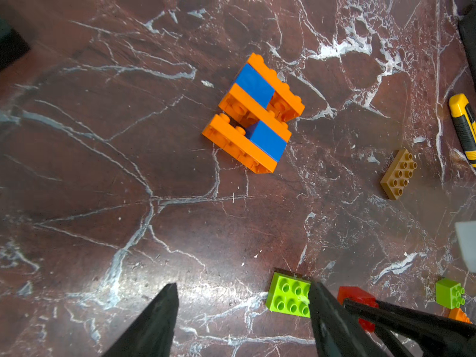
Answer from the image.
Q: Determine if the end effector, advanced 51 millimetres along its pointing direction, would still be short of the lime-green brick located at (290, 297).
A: Yes.
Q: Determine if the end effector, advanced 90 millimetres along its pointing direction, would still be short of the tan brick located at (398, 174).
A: Yes.
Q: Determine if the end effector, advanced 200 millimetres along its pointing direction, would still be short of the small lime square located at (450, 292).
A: No.
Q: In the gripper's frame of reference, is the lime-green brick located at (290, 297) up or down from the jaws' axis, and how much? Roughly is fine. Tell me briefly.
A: Shift 10 centimetres down.
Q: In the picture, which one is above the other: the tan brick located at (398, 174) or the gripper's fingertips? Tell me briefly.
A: In the picture, the tan brick located at (398, 174) is above the gripper's fingertips.
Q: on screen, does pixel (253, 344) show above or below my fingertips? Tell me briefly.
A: In the picture, pixel (253, 344) is below the fingertips.
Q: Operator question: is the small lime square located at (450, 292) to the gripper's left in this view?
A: No.
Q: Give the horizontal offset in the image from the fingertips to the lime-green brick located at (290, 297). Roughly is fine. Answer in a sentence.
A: Compared with the fingertips, the lime-green brick located at (290, 297) sits off to the side by 5 centimetres right.
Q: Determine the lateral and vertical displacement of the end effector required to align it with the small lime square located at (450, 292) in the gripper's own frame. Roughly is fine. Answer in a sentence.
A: It's 33 centimetres right and 20 centimetres down in the gripper's frame.
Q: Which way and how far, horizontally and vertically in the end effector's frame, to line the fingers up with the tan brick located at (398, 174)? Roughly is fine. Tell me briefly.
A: Go 21 centimetres right and 3 centimetres down.
